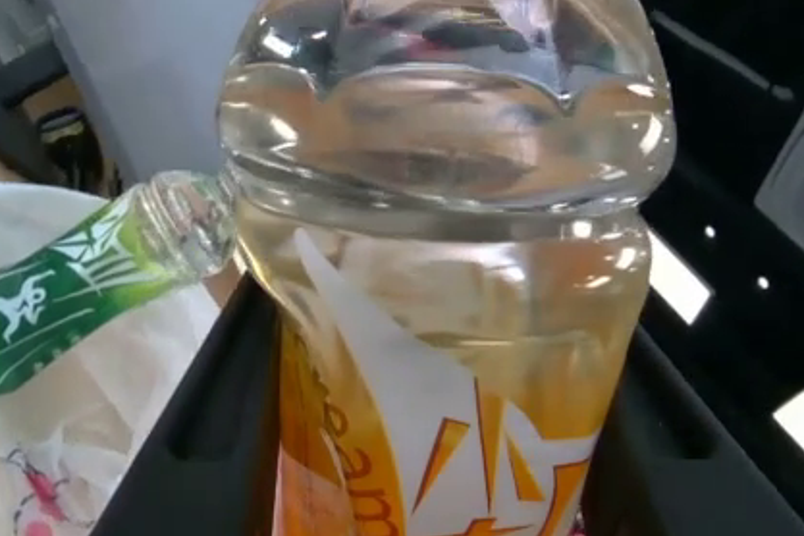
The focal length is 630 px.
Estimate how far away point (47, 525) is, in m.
0.378
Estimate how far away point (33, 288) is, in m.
0.358
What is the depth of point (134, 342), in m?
0.454
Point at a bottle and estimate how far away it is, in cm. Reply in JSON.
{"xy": [10, 317], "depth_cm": 35.4}
